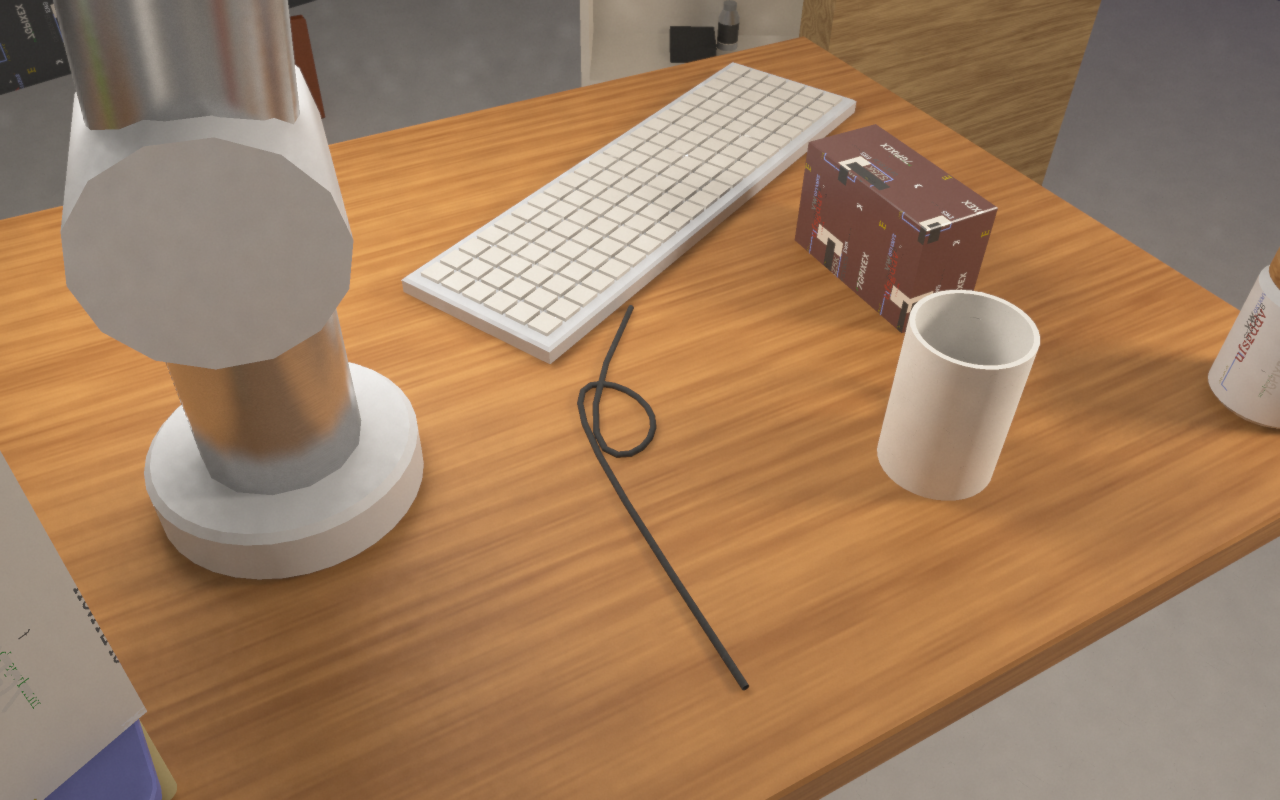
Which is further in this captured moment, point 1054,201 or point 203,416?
point 1054,201

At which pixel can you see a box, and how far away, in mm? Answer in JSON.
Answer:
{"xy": [890, 221], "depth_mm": 668}

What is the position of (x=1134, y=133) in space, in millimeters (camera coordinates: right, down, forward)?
(1313, -708, 2742)

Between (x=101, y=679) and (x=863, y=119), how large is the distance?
0.772 meters

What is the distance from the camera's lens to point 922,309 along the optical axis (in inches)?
22.09

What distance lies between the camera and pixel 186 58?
14.94 inches

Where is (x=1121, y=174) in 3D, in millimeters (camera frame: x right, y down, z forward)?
(1203, -564, 2581)

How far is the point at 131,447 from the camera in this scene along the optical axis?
23.71 inches

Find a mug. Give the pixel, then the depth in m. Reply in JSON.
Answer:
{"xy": [953, 397], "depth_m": 0.535}

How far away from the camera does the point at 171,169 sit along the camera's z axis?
0.386 metres

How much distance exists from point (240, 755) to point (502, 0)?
3.214m

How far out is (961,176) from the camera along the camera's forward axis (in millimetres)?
851

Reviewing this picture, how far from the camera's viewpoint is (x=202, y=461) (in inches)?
21.53

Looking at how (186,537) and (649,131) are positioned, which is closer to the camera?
(186,537)

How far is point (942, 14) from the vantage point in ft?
6.213

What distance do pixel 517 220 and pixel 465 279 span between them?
0.262 feet

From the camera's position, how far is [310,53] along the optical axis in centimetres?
259.0

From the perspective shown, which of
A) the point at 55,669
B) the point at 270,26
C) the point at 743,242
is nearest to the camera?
the point at 55,669

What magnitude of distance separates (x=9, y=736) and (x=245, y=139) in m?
0.221
